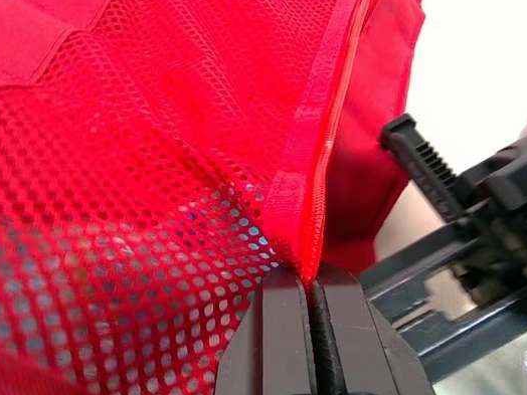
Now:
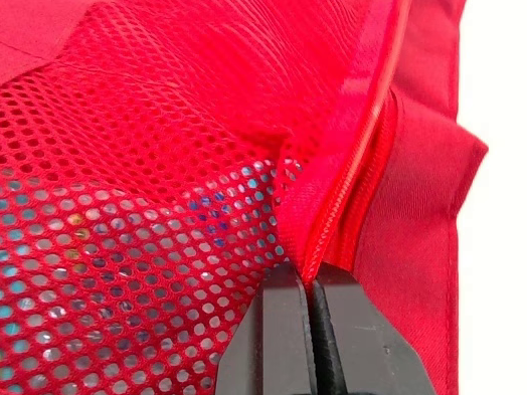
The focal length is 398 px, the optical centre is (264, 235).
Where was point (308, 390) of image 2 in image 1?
on the gripper
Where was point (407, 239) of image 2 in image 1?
out of view
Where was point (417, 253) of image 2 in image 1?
out of view
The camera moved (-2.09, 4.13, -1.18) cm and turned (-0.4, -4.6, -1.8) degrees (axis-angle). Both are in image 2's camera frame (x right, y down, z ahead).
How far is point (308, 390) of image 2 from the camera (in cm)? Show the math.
Same point in image 1: it moves with the camera, so can't triangulate
Depth by eye ≈ 5.8 cm
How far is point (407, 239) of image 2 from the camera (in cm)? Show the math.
Same point in image 1: out of view, so can't triangulate
Depth by eye ≈ 11.0 cm
